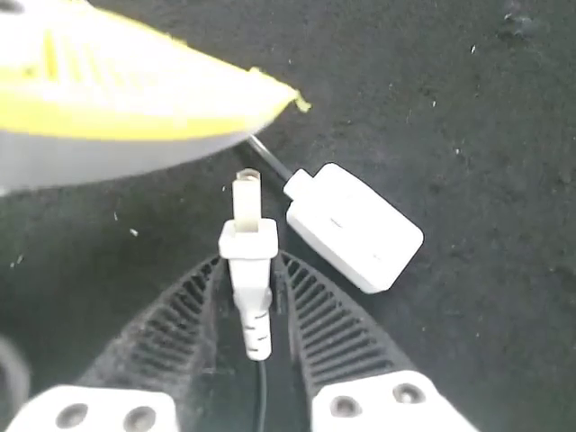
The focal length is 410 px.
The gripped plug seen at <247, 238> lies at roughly 11.4 centimetres from the camera.
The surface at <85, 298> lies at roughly 15.6 centimetres from the camera.
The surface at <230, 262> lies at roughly 11.4 centimetres from the camera.
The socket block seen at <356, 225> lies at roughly 15.6 centimetres from the camera.
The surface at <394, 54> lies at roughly 20.8 centimetres from the camera.
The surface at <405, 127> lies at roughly 19.6 centimetres from the camera.
